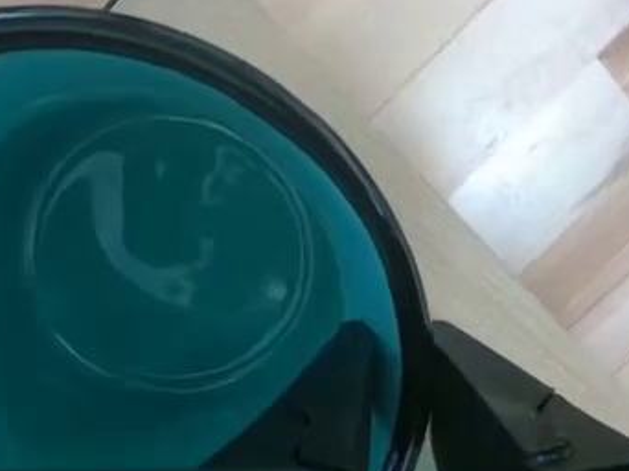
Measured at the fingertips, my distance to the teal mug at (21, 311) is 10.0 cm.
